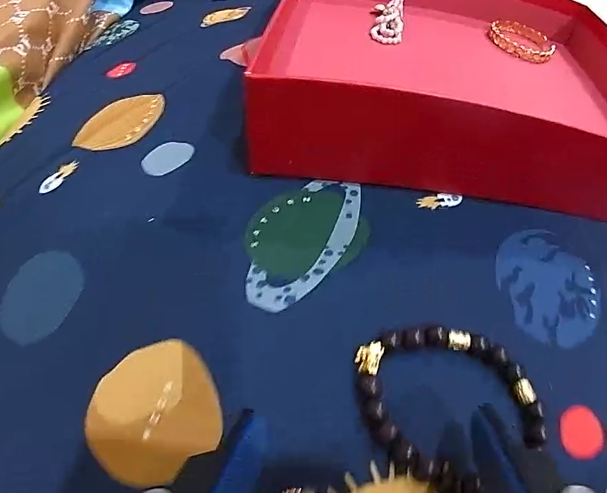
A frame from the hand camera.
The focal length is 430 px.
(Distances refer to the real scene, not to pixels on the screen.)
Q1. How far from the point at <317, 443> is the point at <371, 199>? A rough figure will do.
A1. 10 cm

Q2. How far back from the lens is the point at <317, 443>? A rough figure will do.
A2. 12 cm

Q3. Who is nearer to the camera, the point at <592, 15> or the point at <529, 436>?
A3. the point at <529, 436>

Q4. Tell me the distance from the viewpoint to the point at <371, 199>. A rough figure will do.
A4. 18 cm

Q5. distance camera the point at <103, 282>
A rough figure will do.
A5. 15 cm

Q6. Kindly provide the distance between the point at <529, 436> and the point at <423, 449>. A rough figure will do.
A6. 4 cm

